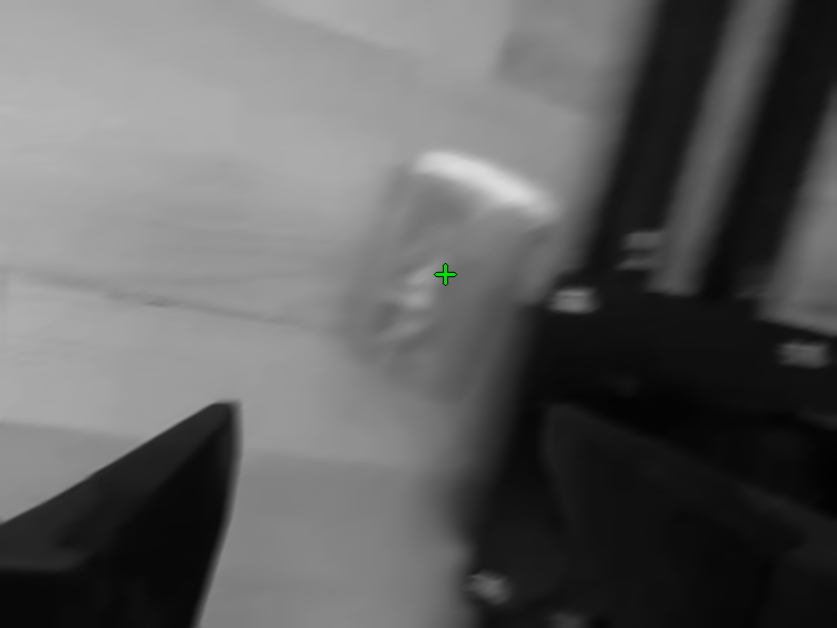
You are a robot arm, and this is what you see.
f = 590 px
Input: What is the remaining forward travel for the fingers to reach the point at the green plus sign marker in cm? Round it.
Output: 7
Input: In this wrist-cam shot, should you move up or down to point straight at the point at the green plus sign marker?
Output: up
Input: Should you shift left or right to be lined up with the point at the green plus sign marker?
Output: right
